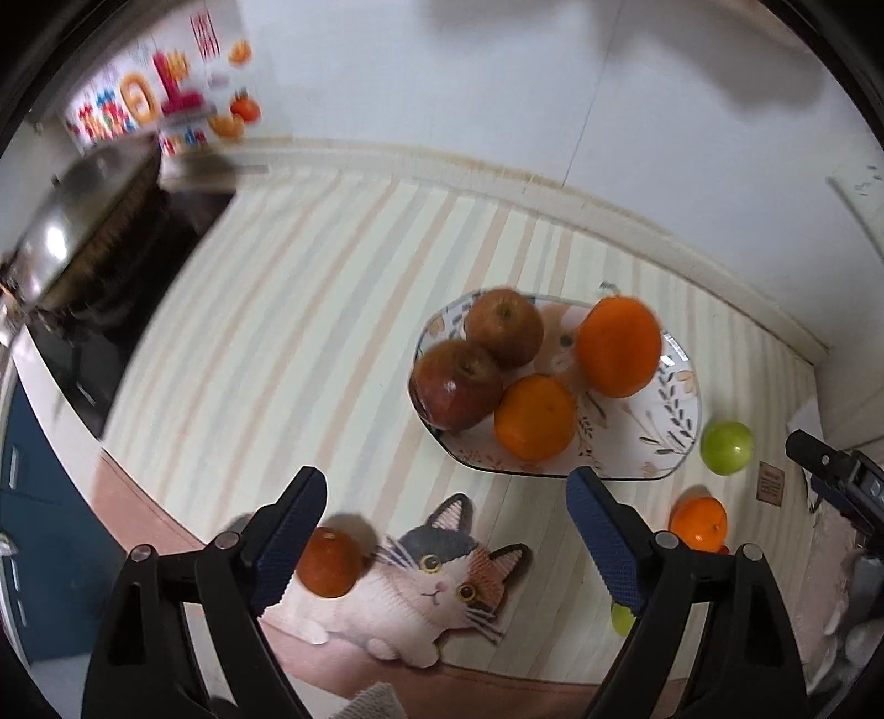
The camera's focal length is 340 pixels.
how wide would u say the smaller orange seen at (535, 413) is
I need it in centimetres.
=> 6.3 cm
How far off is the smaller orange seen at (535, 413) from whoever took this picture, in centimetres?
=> 23.0 cm
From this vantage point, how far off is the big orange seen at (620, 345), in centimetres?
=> 23.0 cm
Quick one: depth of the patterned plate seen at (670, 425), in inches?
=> 10.8 in
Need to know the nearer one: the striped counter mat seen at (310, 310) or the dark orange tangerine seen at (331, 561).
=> the dark orange tangerine
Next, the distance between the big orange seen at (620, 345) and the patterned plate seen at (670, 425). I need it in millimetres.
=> 121 mm
